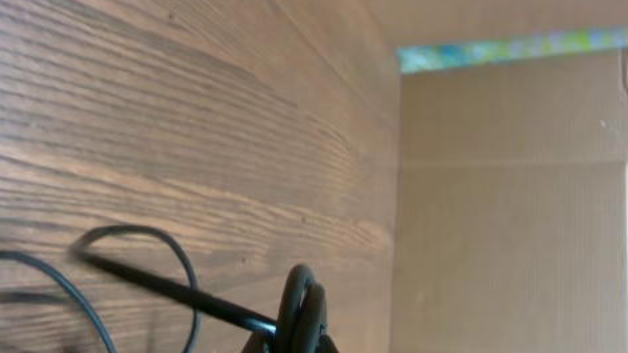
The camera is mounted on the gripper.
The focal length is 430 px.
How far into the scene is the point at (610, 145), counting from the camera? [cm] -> 80
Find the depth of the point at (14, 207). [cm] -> 22
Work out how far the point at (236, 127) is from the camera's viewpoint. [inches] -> 16
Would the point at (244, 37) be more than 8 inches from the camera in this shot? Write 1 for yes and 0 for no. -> 1
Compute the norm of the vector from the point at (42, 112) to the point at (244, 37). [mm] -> 221
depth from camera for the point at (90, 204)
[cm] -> 26
